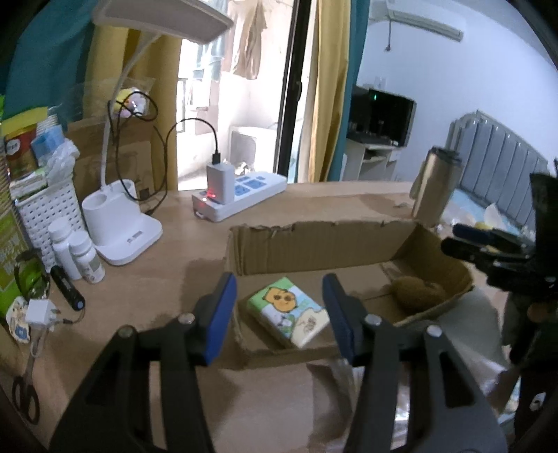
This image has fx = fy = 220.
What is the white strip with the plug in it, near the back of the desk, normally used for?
Powering several electrical devices
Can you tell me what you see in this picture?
An open cardboard box holding a green and white packet and a brown item sits on a wooden desk, with a lamp, a power strip and small bottles nearby and a window behind.
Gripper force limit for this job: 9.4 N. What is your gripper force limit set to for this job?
9.4 N
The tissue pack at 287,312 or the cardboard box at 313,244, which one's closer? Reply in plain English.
Out of the cardboard box at 313,244 and the tissue pack at 287,312, closest to the camera is the tissue pack.
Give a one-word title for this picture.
Desktop
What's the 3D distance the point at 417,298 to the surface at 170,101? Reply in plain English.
From the point at 417,298 to the surface at 170,101 it is 54.1 cm.
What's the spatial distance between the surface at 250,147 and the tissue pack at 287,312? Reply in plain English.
The segment joining the surface at 250,147 and the tissue pack at 287,312 has a length of 233.7 cm.
